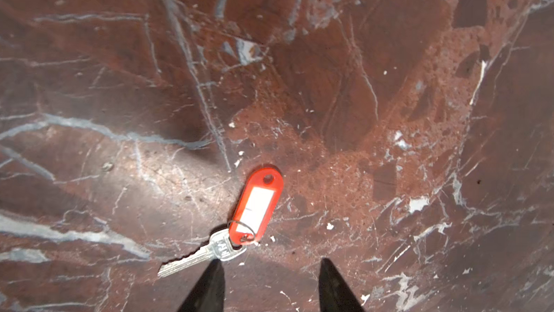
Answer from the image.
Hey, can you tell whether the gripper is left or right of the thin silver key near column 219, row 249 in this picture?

right

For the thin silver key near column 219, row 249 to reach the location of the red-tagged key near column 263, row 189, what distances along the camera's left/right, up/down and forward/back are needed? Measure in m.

0.027m right; 0.036m up; 0.010m back

